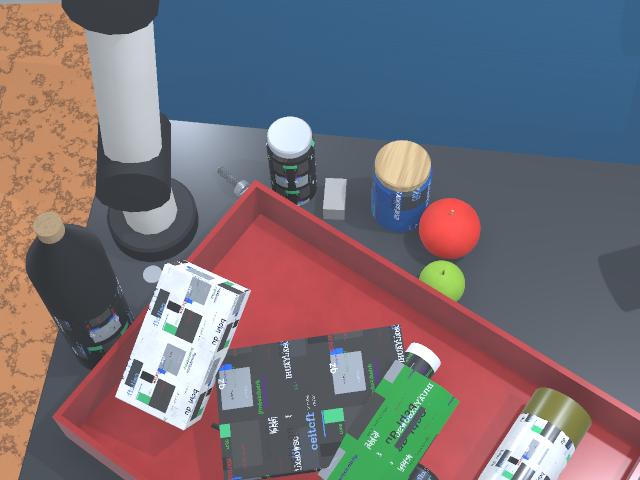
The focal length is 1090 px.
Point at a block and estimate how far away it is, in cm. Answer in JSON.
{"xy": [334, 198], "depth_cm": 148.2}
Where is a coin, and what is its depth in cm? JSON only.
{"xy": [152, 274], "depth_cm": 146.2}
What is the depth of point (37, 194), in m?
2.58
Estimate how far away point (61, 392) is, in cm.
138.8
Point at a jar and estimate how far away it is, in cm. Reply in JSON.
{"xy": [401, 185], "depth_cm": 138.1}
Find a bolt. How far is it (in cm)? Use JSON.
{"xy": [233, 181], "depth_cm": 151.1}
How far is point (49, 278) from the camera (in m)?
1.19
